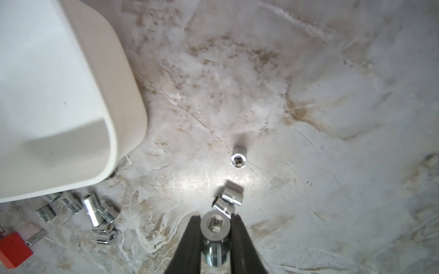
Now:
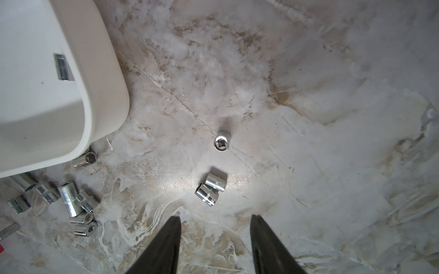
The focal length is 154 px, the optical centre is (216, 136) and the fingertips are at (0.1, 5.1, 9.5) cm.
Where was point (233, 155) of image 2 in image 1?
[249, 170]
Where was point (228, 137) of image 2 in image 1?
[245, 152]
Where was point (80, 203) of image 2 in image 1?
[101, 214]
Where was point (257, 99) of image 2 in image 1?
[274, 115]
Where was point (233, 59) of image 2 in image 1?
[249, 76]
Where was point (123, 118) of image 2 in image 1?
[142, 136]
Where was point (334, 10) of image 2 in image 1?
[356, 25]
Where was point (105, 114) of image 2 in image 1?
[127, 137]
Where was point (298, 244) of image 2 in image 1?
[316, 256]
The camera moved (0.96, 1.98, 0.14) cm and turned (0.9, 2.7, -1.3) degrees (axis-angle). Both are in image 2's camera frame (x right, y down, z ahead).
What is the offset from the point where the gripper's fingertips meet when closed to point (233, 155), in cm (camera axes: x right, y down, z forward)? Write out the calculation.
In image 1: (249, 170)
Lens distortion: small, but non-square pixels can throw off triangulation
Depth by eye ≈ 18.2 cm
Right of the camera = (x - centre x) * depth / focal length = (233 - 216) * 18.2 / 154 = 2.0 cm
Down from the camera = (y - centre y) * depth / focal length = (155 - 136) * 18.2 / 154 = 2.2 cm
Offset = (right, down, depth) - fingertips = (2.0, 2.2, 18.2) - (0.1, 5.1, 9.5) = (1.9, -2.9, 8.7) cm
Between the fingers? no
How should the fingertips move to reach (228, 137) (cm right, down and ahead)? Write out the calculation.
In image 1: (245, 152)
Lens distortion: small
Without the rotation = (245, 152) rotated by (-0.9, -2.7, 1.3) degrees = (237, 155)
Parallax in y = 155 - 137 = 18 px
Pixels from centre = 155 - 136 = 19 px
Depth = (focal length * move down - pixels from centre * move ahead) / parallax = (154 * 1.98 - 19 * 0.14) / 18 = (304.92 - 2.66) / 18 = 302.26 / 18 = 16.8 cm
Right of the camera = (x - centre x) * depth / focal length = (228 - 216) * 16.8 / 154 = 1.3 cm
Down from the camera = (y - centre y) * depth / focal length = (137 - 136) * 16.8 / 154 = 0.1 cm
Offset = (right, down, depth) - fingertips = (1.3, 0.1, 16.8) - (0.1, 5.1, 9.5) = (1.2, -5.0, 7.3) cm
Between the fingers? no
